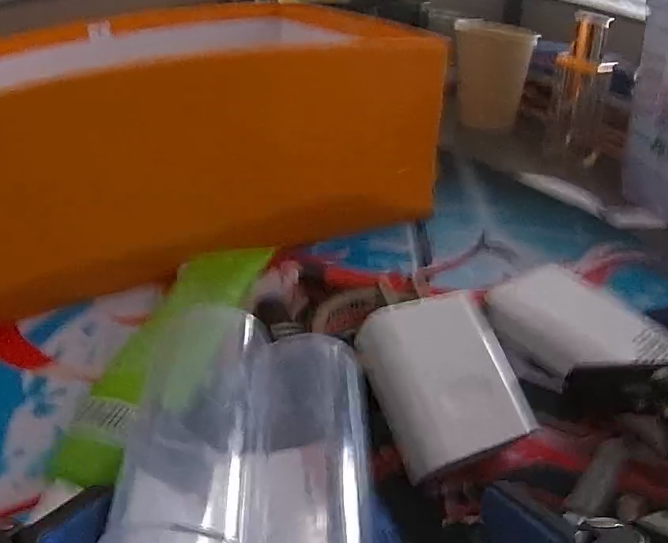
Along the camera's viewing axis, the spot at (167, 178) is 240 millimetres out.
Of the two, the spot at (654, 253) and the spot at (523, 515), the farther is the spot at (654, 253).
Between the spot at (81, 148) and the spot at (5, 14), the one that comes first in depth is the spot at (81, 148).
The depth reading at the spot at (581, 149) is 457 millimetres.
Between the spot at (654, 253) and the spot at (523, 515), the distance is 283 millimetres.
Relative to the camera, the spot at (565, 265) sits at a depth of 306 millimetres.
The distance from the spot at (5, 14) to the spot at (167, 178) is 330 millimetres.
